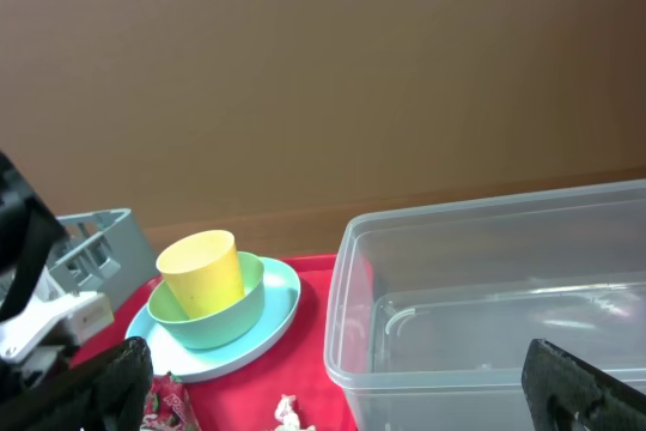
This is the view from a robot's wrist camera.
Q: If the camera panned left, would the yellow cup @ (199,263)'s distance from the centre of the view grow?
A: no
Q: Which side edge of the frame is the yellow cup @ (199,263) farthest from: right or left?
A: right
